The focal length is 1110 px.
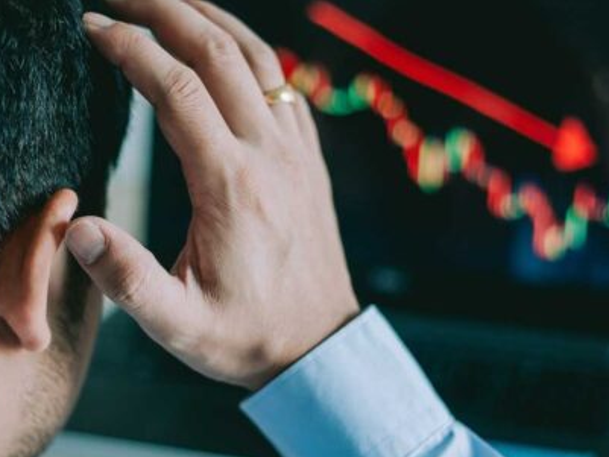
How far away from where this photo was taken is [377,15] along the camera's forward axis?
1.13 m

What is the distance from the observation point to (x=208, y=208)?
562mm

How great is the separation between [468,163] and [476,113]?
2.0 inches

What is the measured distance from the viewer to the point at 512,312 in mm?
1165

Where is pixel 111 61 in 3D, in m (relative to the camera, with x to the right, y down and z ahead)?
(-0.09, -0.08, 0.54)

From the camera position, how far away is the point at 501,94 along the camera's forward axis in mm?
1125

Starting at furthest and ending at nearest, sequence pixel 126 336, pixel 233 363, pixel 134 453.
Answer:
1. pixel 126 336
2. pixel 134 453
3. pixel 233 363

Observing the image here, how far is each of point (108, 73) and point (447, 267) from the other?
68 cm

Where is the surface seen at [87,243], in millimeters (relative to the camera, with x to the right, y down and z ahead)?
(-98, 7, 496)

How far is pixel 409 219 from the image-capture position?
1.16 m

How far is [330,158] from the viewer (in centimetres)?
116

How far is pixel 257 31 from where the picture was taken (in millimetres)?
1152

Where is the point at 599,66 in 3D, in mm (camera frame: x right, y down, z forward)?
(282, -156, 1106)

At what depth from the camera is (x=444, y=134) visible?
114cm

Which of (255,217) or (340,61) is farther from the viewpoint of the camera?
(340,61)

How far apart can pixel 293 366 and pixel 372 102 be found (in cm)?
58

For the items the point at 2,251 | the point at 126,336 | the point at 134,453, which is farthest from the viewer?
the point at 126,336

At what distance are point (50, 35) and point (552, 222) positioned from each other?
727 mm

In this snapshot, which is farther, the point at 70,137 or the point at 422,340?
the point at 422,340

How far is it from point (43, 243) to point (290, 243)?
15 cm

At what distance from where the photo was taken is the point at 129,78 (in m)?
0.54

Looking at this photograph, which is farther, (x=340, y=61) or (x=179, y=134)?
(x=340, y=61)

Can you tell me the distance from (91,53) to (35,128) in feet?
0.19
